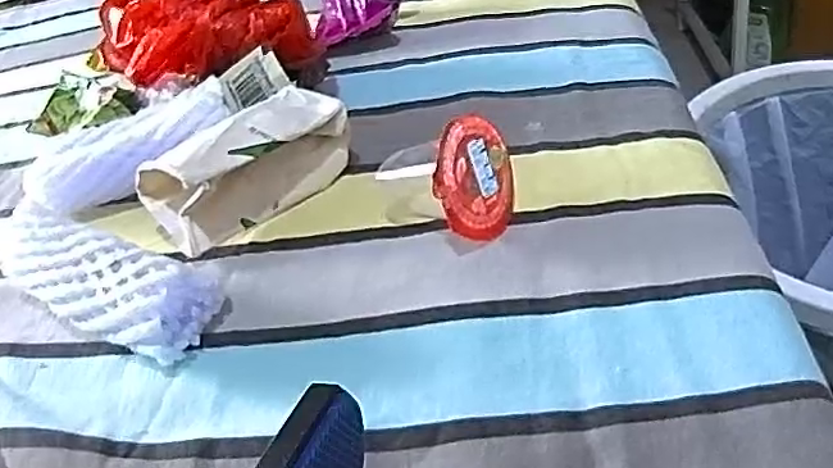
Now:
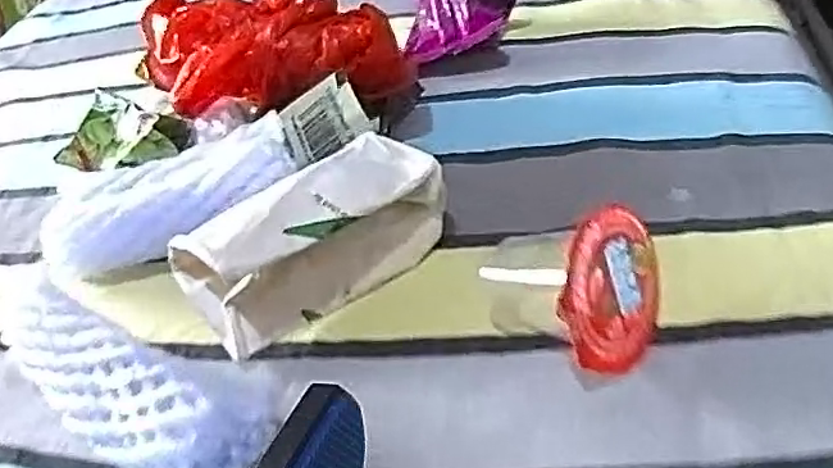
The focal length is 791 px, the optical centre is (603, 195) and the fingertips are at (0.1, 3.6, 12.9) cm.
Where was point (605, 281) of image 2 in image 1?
[468, 167]
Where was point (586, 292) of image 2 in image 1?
[453, 174]
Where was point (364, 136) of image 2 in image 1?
[286, 89]
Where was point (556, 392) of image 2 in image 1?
[437, 258]
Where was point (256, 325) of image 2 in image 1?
[206, 230]
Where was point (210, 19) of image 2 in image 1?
[158, 8]
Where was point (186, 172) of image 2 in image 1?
[145, 124]
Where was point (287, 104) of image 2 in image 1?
[223, 71]
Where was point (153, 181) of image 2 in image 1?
[117, 133]
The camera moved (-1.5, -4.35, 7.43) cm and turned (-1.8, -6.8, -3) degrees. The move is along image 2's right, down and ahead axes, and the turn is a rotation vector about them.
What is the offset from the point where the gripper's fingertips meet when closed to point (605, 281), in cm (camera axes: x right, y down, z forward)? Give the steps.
Match in image 1: (468, 167)
Lens distortion: small
Corrected for the turn = (468, 167) rotated by (1.8, 6.8, 3) degrees = (565, 138)
Shift in y = 138 - 281 = -143 px
Pixels from centre = 138 - 195 = -57 px
Depth = (focal length × move down - pixels from centre × move ahead) / shift = (791 × (-4.35) - (-57) × 7.43) / (-143) = (-3440.85 - (-423.51)) / (-143) = -3017.34 / (-143) = 21.1 cm
Right of the camera = (x - centre x) × depth / focal length = (605 - 603) × 21.1 / 791 = 0.1 cm
Down from the camera = (y - centre y) × depth / focal length = (281 - 195) × 21.1 / 791 = 2.3 cm
From the fingertips = (right, down, depth) - fingertips = (0.1, 2.3, 21.1) - (0.1, 3.6, 12.9) = (0.0, -1.3, 8.2) cm
If I closed now, would that point be between the fingertips? no
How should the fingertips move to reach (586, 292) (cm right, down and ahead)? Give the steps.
Match in image 1: (453, 174)
Lens distortion: small
Corrected for the turn = (453, 174) rotated by (1.8, 6.8, 3) degrees = (550, 144)
Shift in y = 144 - 292 = -148 px
Pixels from centre = 144 - 195 = -51 px
Depth = (focal length × move down - pixels from centre × move ahead) / shift = (791 × (-4.35) - (-51) × 7.43) / (-148) = (-3440.85 - (-378.93)) / (-148) = -3061.92 / (-148) = 20.7 cm
Right of the camera = (x - centre x) × depth / focal length = (586 - 603) × 20.7 / 791 = -0.4 cm
Down from the camera = (y - centre y) × depth / focal length = (292 - 195) × 20.7 / 791 = 2.5 cm
From the fingertips = (right, down, depth) - fingertips = (-0.4, 2.5, 20.7) - (0.1, 3.6, 12.9) = (-0.5, -1.1, 7.8) cm
If I closed now, would that point be between the fingertips? no
